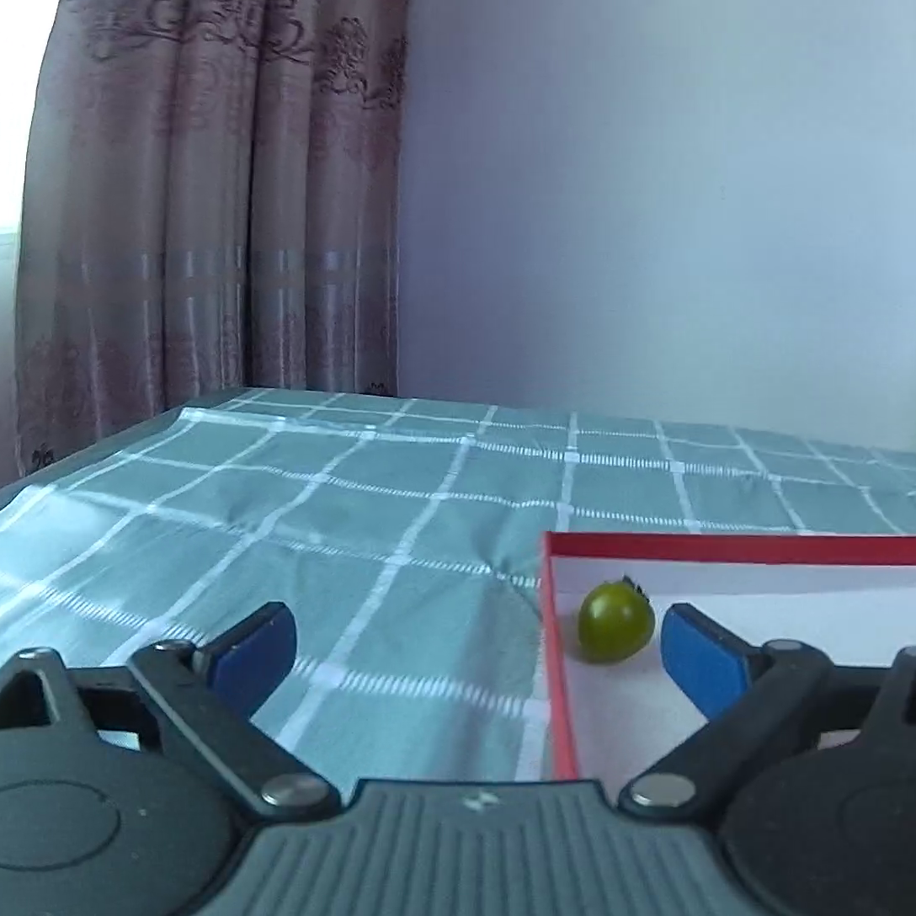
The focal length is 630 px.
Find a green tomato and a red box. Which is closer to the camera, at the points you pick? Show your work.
Green tomato: pixel (616, 622), depth ≈ 25.9 cm
Red box: pixel (860, 599), depth ≈ 31.2 cm
Compare the depths: 25.9 < 31.2
Closer: green tomato
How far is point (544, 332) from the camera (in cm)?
126.2
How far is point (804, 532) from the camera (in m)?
0.416
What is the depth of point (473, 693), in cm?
24.5
